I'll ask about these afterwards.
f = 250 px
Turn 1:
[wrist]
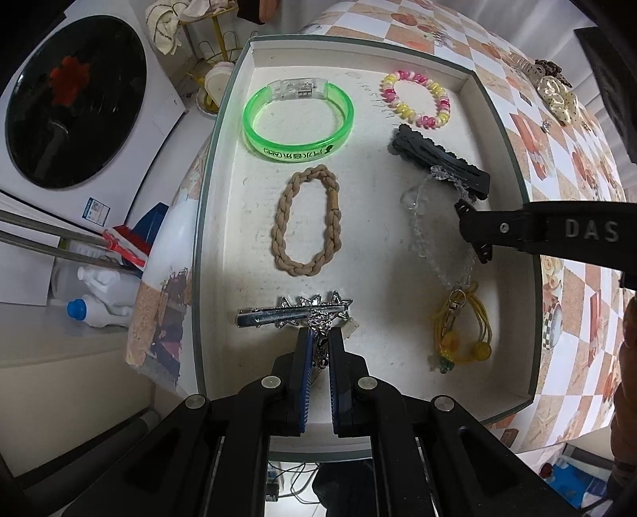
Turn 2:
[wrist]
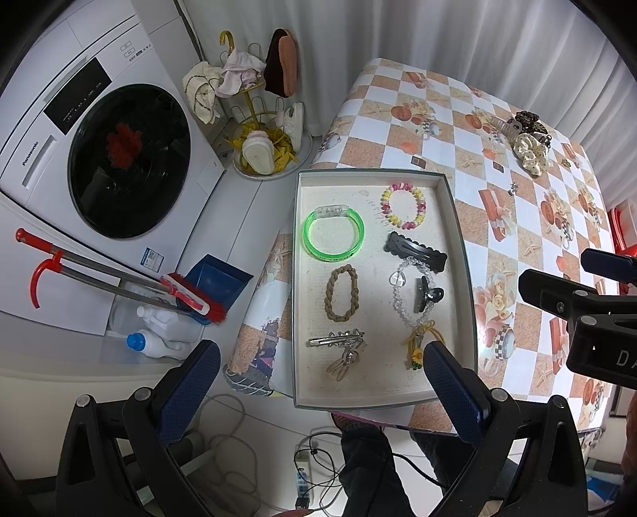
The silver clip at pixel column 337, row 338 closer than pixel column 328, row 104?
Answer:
Yes
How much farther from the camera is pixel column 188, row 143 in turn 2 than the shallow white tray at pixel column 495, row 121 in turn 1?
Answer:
58.2 centimetres
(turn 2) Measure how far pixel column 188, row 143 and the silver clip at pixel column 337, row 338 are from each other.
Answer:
86.9 centimetres
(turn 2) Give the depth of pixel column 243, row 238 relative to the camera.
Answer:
95.1 centimetres
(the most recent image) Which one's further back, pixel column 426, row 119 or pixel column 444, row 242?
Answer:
Pixel column 426, row 119
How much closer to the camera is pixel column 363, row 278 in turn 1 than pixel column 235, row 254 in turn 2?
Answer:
79.6 centimetres
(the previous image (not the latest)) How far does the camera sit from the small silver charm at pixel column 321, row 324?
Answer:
13.3 centimetres
